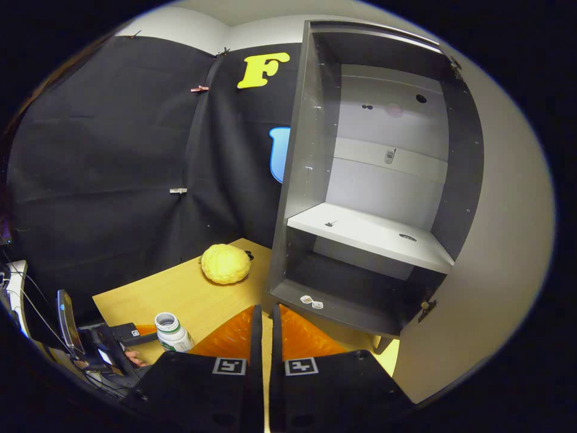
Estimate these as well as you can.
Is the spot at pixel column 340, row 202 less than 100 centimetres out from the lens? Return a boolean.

true

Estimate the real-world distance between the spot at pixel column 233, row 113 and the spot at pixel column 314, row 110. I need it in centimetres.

70.4 centimetres

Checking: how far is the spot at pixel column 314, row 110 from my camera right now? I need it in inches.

13.7 inches

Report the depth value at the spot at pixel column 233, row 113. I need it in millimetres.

849 millimetres

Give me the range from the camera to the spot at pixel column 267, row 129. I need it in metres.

0.799 metres

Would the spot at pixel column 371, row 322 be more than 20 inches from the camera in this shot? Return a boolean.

false

